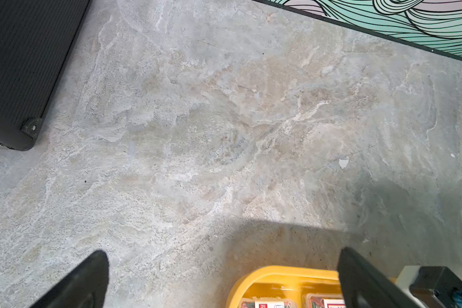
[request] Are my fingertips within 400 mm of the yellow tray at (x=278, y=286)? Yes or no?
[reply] yes
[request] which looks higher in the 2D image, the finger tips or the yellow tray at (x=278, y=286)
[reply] the finger tips
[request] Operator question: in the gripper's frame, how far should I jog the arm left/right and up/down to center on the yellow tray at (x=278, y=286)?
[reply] right 70 mm; down 211 mm
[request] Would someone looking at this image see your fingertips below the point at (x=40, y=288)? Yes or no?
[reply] no
